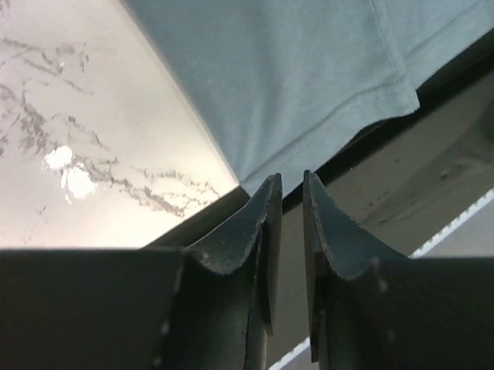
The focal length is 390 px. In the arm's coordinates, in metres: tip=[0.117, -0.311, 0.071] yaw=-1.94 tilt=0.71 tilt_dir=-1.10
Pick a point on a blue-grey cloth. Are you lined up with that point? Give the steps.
Blue-grey cloth: pixel (301, 16)
Going straight down, the gripper lands at: (234, 136)
Error right in the picture: about 0.038 m
Error up in the picture: about 0.057 m
Picture right, in the arm's axes = (cos(yaw), sin(yaw)) = (cos(-1.94), sin(-1.94)) = (-0.361, -0.933)
Picture up, in the arm's axes = (-sin(yaw), cos(yaw)) = (0.933, -0.361)
Move = error right * picture right + error up * picture up = 0.038 * (-0.361, -0.933) + 0.057 * (0.933, -0.361) = (0.039, -0.056) m
Goal = tip + move = (0.117, -0.311) + (0.039, -0.056) = (0.156, -0.367) m
Length of the move = sqrt(0.039^2 + (-0.056)^2) = 0.068 m
Lined up (within 0.02 m)? 0.068 >= 0.02, so no
